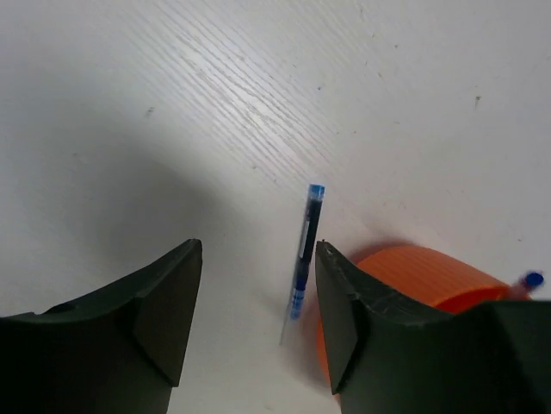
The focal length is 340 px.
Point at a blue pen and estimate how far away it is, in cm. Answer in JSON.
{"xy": [316, 191], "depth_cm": 25.4}
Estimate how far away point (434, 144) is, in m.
0.268
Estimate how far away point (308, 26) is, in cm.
22.1
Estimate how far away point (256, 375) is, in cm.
29.3
